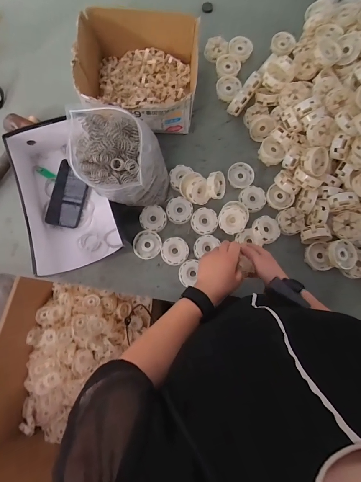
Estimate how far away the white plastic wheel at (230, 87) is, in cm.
75.8
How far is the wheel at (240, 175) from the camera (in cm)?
71.0
